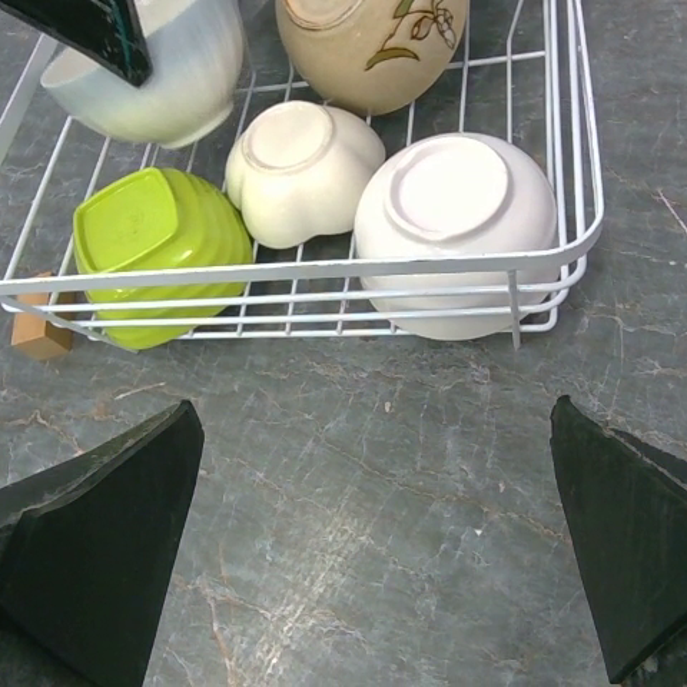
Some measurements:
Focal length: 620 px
Looking at this image, which object is farther from the gripper's fingertips: the lime green bowl @ <158, 222> or the rack @ <322, 272>?
1. the rack 2. the lime green bowl
-> 2
Tell me if the fingertips are on the left or right side of the white round bowl @ <457, 199> as seen in the image.
1. right 2. left
-> 2
